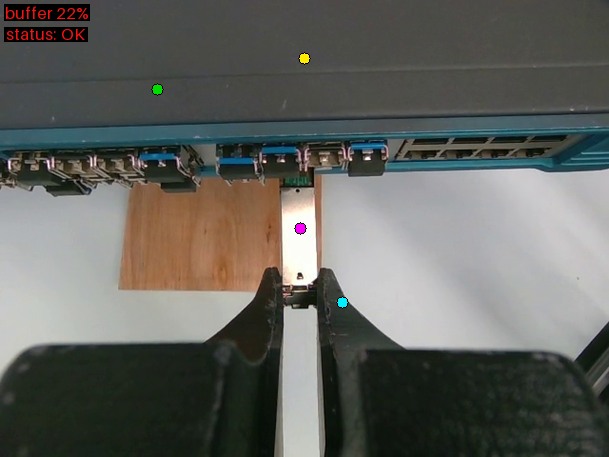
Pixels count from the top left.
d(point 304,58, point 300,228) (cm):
6
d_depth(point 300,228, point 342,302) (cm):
3
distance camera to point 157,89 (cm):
12
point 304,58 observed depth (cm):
12
